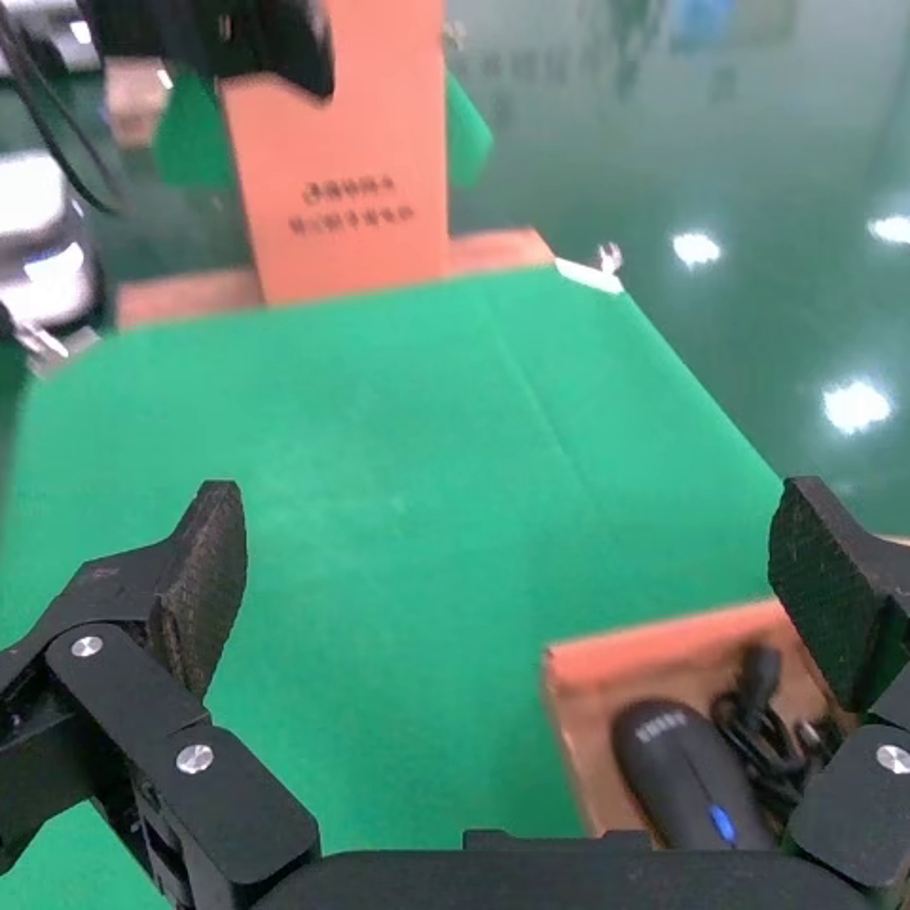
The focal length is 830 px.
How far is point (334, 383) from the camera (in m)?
0.753
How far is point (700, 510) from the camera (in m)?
0.623
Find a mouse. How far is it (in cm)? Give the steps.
Pixel: (681, 763)
Edges: (639, 803), (740, 760)
Apparent size = √((740 - 639)² + (803 - 760)²) = 110 px
Real size ≈ 6.3 cm
Distance = focal length · real size / apparent size = 830 · 6.3 / 110 = 47.5 cm
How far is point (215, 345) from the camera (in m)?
0.802
